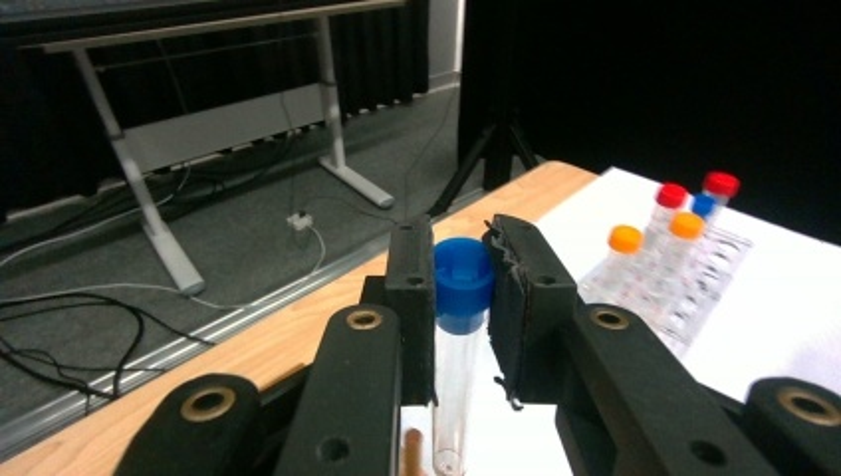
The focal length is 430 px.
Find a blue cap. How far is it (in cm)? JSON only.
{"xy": [463, 260], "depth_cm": 9.2}
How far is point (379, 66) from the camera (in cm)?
233.3
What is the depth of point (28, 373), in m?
1.080
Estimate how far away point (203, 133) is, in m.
1.494
